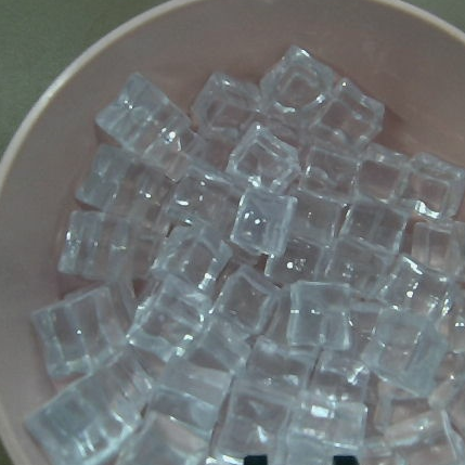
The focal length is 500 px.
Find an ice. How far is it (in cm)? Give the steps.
Pixel: (263, 215)
Edges: (254, 252), (270, 193)
Apparent size = sqrt((270 - 254)**2 + (252 - 193)**2) = 61 px
True size ~ 2.5 cm
Depth = focal length * true size / apparent size = 500 * 2.5 / 61 = 20.5 cm
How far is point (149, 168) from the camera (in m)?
0.19
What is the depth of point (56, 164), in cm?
17.3
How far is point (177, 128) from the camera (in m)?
0.19
